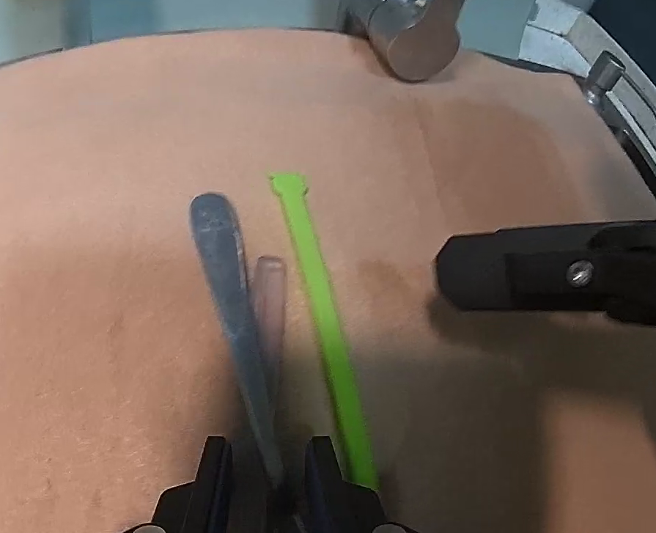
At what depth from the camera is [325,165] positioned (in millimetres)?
185

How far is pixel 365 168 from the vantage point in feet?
0.62

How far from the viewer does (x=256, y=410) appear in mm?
128

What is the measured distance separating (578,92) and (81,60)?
0.34 meters

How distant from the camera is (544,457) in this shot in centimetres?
14.1

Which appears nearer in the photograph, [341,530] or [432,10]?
[341,530]

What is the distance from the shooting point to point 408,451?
132 millimetres

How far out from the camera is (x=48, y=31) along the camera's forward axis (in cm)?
23.2

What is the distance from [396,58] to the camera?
0.22 m

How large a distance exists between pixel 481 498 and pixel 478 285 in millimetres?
75

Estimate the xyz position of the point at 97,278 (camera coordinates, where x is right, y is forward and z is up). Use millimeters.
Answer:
(-77, 138, -2)

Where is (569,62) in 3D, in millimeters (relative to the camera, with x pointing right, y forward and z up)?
(274, 416, 235)

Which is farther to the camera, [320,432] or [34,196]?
[34,196]

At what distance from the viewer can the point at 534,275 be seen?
3.61 inches

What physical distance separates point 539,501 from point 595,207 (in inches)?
6.53

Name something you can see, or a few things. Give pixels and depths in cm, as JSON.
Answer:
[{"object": "faucet", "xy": [413, 31], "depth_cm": 20.3}, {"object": "fork", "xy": [237, 317], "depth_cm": 14.1}, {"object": "long spoon", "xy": [322, 317], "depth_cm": 14.7}, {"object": "short tube", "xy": [272, 302], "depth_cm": 14.7}]

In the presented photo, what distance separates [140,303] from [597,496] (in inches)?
7.34

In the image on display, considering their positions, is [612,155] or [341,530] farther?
[612,155]
